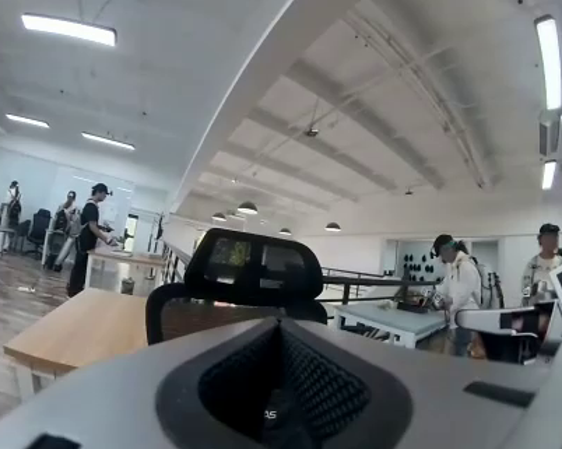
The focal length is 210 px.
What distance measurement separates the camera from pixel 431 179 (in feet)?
15.50

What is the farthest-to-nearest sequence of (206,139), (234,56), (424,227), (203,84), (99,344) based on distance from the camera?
(424,227) → (203,84) → (234,56) → (206,139) → (99,344)

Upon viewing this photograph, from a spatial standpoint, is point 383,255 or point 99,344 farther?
point 383,255

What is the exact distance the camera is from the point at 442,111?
2339mm

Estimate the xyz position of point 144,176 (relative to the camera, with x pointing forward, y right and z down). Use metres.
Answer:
(5.040, -3.684, -1.274)

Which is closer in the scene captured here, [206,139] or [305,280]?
[305,280]

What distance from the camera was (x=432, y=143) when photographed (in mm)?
3543

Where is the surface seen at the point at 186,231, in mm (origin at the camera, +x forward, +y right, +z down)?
(6289, -2953, 232)

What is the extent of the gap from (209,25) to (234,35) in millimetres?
340

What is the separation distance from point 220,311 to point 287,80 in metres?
3.35

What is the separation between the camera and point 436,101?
7.284 ft

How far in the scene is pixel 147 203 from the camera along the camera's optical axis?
216.60 inches

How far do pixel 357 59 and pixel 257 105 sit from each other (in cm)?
195.9

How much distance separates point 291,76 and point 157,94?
2.63 m

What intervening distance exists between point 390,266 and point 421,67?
19.848 feet

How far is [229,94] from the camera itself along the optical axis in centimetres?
131.0

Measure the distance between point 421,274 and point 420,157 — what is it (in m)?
4.29

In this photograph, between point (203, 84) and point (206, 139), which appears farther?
point (203, 84)

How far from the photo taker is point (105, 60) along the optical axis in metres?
2.31

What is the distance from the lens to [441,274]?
606.9cm

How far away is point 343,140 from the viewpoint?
4341 millimetres

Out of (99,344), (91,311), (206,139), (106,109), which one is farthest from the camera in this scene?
(106,109)

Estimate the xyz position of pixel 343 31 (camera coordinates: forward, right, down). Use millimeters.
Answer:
(1850, 728, -2195)
